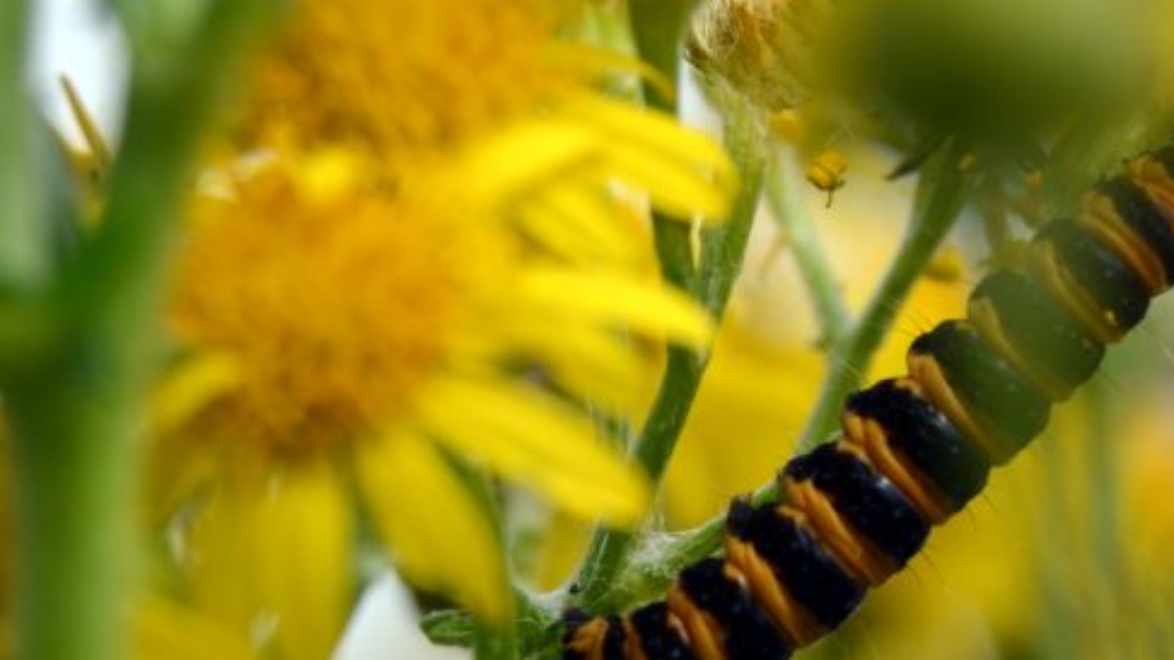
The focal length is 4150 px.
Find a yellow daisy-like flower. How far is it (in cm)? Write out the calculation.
Location: (382, 383)
Opposite edges: (189, 528), (634, 274)
Apparent size = sqrt((634 - 189)**2 + (528 - 274)**2) = 512 px
Real size ~ 1.5 cm
Distance = focal length * real size / apparent size = 4150 * 1.5 / 512 = 12.2 cm
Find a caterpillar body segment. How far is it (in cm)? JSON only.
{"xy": [919, 438], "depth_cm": 11.6}
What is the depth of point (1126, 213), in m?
0.116
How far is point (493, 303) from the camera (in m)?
0.122
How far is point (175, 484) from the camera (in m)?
0.123
